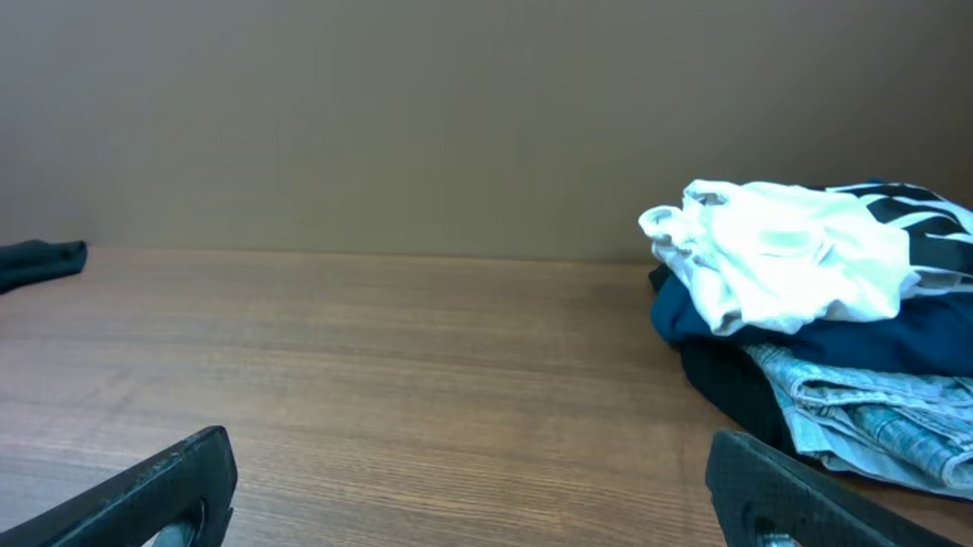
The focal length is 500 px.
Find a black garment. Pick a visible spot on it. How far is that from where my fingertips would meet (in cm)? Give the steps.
Where the fingertips would meet: at (480, 453), depth ≈ 9.5 cm
Black garment: at (724, 374), depth ≈ 36.9 cm
Forward = object depth - fingertip depth = 36.9 - 9.5 = 27.4 cm
Right of the fingertips ≈ 18.3 cm
Down from the fingertips ≈ 4.2 cm
Total distance = sqrt(forward^2 + right^2 + down^2) = sqrt(27.4^2 + 18.3^2 + 4.2^2) = 33.2 cm
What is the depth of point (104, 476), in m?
0.337
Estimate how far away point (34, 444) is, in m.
0.368
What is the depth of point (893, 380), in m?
0.303
